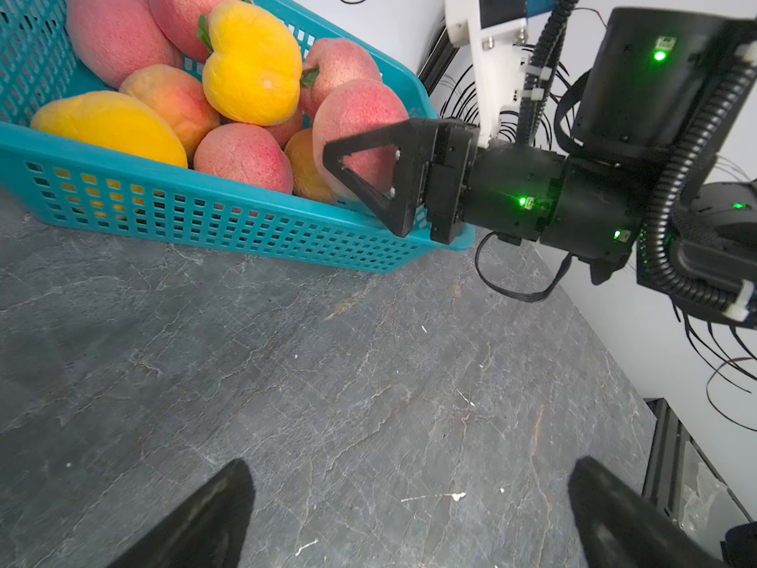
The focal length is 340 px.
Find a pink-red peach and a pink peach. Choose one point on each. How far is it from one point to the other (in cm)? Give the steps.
Pink-red peach: at (361, 107), depth ≈ 23.2 cm
Pink peach: at (119, 40), depth ≈ 25.8 cm
Gap in the image plane ≈ 20.1 cm
Depth gap = 25.8 - 23.2 = 2.6 cm
Distance = sqrt(gap in the image plane^2 + depth gap^2) = sqrt(20.1^2 + 2.6^2) = 20.3 cm
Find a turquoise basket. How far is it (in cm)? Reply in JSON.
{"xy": [72, 195], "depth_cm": 19.8}
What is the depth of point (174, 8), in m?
0.255
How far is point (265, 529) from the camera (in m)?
0.215
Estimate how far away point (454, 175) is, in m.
0.196
